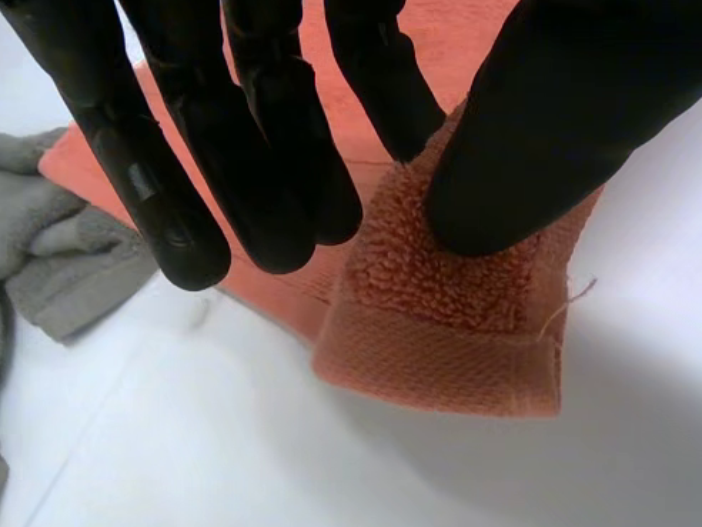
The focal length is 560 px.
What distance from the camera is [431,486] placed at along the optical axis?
0.633ft

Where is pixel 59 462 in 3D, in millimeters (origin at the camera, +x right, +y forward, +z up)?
(-159, 298, -108)

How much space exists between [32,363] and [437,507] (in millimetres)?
271

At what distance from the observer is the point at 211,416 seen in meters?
0.255

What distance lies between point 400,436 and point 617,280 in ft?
0.302

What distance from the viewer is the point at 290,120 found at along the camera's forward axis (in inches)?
5.26

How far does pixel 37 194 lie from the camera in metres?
0.332

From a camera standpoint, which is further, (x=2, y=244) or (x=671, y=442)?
(x=2, y=244)

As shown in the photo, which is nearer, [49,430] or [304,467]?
[304,467]

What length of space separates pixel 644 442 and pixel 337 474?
0.108 m

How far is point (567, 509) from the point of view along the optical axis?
0.169 metres

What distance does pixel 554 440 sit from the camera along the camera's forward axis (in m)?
0.177

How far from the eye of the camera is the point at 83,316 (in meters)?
0.318

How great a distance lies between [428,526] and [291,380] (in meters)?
0.081

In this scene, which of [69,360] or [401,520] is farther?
[69,360]

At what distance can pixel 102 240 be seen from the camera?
315 mm

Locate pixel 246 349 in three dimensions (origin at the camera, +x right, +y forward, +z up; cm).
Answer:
(-4.8, 25.6, -3.9)
